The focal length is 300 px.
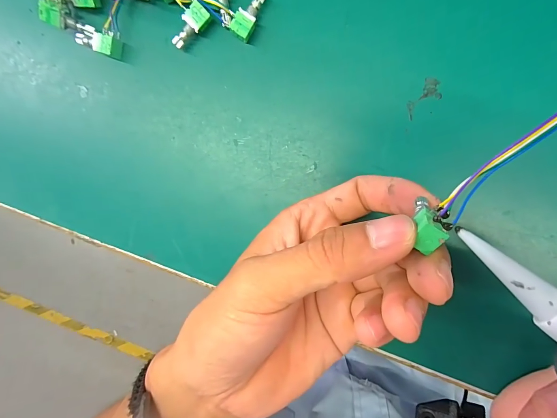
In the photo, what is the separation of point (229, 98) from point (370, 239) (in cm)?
13.7

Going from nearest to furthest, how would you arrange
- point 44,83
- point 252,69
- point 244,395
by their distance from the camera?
point 244,395 < point 252,69 < point 44,83

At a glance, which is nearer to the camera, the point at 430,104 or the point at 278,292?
the point at 278,292

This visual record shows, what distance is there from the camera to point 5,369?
162.9 cm

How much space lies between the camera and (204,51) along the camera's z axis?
0.196 metres

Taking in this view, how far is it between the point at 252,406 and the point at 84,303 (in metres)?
1.595

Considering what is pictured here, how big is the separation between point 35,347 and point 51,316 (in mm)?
629

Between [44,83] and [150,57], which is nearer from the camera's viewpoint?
[150,57]

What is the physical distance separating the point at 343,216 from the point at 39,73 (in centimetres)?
66.8

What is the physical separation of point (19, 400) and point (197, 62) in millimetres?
2007

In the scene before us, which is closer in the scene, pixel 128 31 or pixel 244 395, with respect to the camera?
pixel 244 395

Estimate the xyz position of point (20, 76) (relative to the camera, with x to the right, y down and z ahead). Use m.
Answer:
(-0.439, -0.228, 0.555)

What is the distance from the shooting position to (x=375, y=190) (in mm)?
147

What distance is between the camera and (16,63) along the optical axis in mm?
547

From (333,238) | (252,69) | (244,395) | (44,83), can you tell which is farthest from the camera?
(44,83)

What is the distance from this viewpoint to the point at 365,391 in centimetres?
25.9

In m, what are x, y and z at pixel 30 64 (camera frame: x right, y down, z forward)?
(-0.427, -0.253, 0.561)

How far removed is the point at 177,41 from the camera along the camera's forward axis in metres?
0.188

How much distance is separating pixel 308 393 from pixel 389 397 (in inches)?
3.04

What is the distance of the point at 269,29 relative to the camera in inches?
7.28

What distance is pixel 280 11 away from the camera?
18.1cm

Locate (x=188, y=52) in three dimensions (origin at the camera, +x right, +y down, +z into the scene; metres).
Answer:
(-0.056, -0.101, 0.199)

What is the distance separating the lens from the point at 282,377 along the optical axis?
0.143 metres
